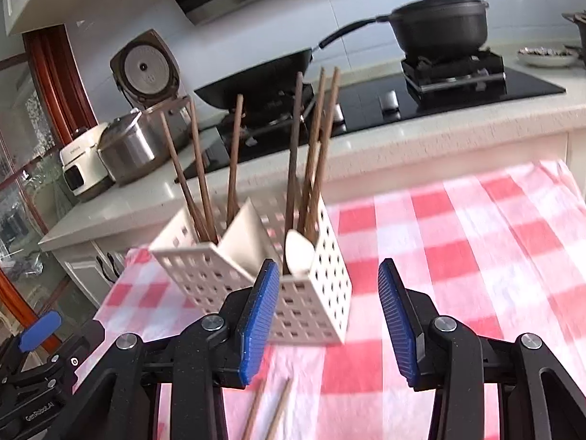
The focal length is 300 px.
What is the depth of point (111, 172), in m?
0.723
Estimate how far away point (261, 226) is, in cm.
28.3
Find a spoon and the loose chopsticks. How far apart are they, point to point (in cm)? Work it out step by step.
Spoon: at (299, 253), depth ≈ 20.3 cm
Loose chopsticks: at (270, 436), depth ≈ 18.6 cm
Offset across the image ≈ 16.8 cm
Depth offset = 20.3 - 18.6 = 1.7 cm
Straight-line distance = sqrt(offset across the image^2 + depth offset^2) = sqrt(16.8^2 + 1.7^2) = 16.9 cm
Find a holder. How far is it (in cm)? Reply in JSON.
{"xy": [305, 301], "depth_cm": 22.4}
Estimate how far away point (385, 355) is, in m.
0.236
